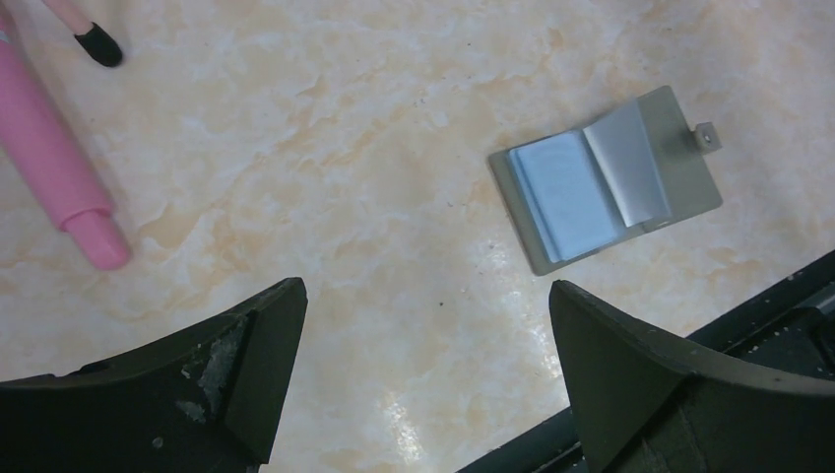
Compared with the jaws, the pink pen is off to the left.
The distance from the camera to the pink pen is 26.8cm.
